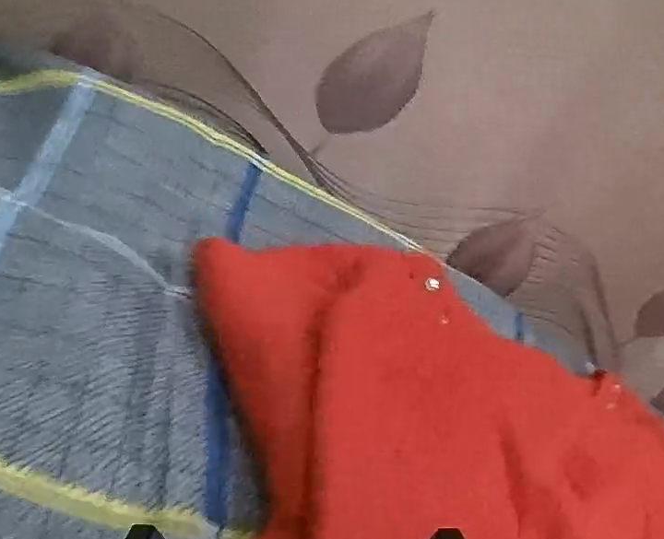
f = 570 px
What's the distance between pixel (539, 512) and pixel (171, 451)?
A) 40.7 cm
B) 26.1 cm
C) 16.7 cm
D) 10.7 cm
C
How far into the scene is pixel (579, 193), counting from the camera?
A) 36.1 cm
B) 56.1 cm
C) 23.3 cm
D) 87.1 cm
A
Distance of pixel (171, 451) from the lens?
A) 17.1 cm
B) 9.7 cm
A
